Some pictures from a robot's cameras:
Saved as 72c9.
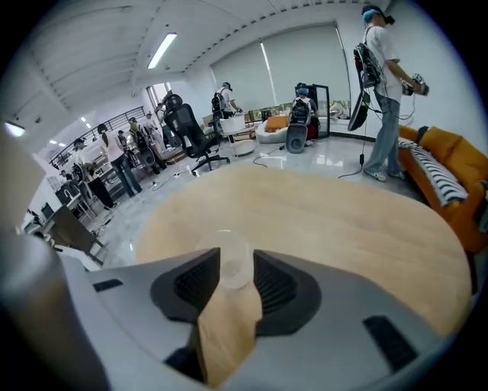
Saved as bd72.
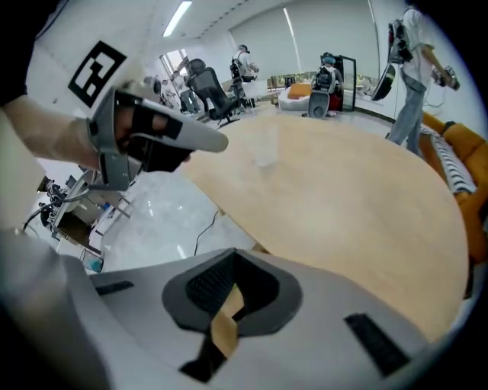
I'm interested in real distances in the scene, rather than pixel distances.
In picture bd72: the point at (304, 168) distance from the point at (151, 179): 2.01 m
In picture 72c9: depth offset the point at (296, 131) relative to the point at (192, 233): 1.16 m
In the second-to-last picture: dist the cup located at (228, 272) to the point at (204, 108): 4.53 m
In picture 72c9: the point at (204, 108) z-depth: 3.29 m
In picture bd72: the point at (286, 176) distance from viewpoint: 0.22 m
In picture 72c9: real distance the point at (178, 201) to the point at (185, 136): 1.35 m
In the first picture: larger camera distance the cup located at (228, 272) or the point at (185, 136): the point at (185, 136)
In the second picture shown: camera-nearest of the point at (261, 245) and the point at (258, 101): the point at (261, 245)
